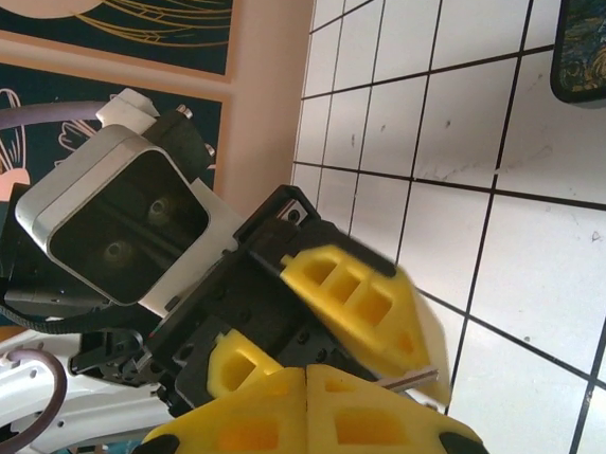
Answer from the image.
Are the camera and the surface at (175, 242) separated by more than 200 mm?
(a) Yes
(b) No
b
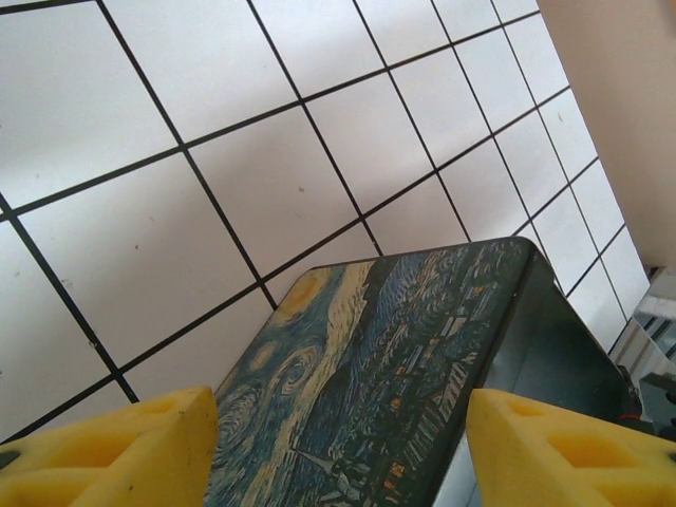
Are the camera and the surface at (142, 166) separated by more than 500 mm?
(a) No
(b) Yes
a
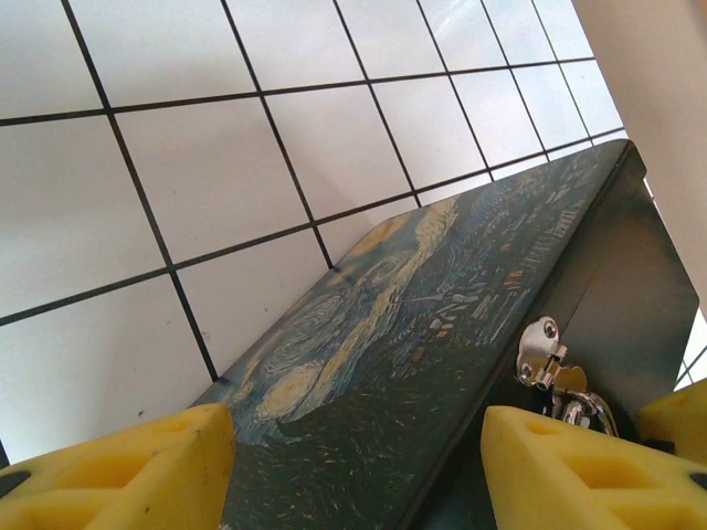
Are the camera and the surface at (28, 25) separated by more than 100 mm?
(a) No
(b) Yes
b
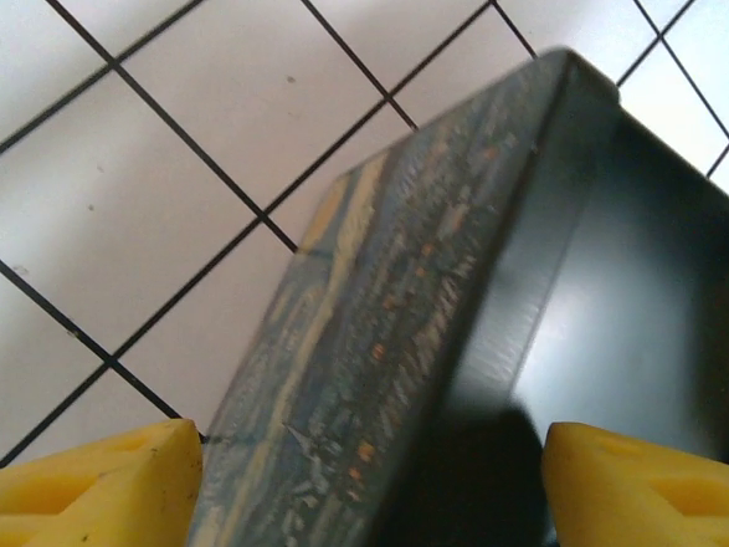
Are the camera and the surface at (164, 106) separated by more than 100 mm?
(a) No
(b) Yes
b
